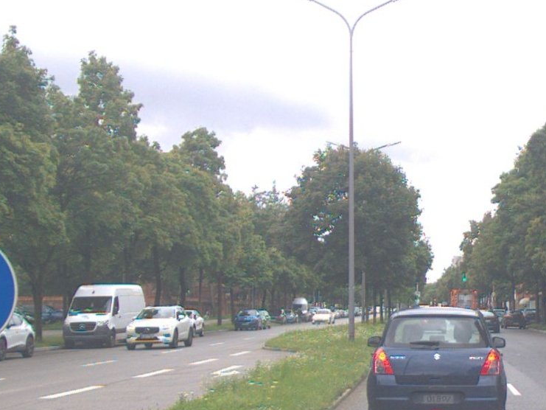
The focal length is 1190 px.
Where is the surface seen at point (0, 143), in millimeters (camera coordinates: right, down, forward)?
(-8469, -1800, 39306)

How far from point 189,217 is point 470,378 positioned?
59520 mm

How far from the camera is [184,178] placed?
241ft

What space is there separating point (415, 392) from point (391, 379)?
31 centimetres

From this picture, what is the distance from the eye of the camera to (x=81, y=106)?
5350 cm

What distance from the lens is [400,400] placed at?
1334 cm

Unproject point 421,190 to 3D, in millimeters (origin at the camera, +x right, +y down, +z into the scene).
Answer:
(7284, -687, 58242)

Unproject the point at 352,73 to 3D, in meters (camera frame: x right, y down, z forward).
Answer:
(2.43, -3.80, 36.46)

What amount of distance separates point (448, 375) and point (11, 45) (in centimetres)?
3176

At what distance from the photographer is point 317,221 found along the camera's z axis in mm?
57167

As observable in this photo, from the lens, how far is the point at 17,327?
6.53 metres

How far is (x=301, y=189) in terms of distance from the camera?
198ft

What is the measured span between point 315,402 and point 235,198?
2546 inches

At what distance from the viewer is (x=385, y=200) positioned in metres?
56.1

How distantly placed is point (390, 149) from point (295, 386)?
1914 inches

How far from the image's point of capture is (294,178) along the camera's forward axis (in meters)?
60.2

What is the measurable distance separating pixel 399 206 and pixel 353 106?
66.9ft

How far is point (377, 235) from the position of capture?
2231 inches
